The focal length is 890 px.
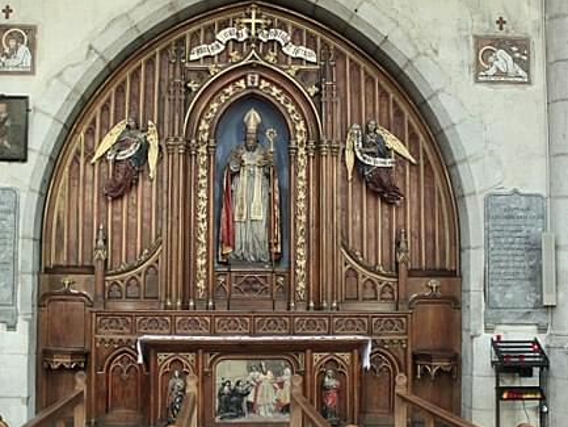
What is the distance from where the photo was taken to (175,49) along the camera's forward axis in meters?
9.51

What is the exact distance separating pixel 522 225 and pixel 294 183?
7.82 ft

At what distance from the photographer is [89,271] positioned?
9.26 meters

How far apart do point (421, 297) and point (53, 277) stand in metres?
3.85

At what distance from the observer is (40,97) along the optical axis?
8.88m

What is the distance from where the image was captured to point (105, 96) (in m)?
9.42

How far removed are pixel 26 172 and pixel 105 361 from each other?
2061mm

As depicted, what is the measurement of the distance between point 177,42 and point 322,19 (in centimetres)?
155

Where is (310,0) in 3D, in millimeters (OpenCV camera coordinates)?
(268, -2194, 9312)

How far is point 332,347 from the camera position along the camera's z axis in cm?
844

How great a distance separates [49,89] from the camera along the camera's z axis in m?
8.90

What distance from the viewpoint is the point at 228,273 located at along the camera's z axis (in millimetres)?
9401

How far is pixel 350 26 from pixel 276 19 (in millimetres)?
844

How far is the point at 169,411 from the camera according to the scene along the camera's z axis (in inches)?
324

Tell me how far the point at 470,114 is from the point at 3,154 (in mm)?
4722

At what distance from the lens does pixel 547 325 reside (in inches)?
355

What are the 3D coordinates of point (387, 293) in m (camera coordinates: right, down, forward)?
(1.09, 0.85, 9.49)

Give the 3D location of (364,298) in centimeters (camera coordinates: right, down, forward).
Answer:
(84, 90, 946)
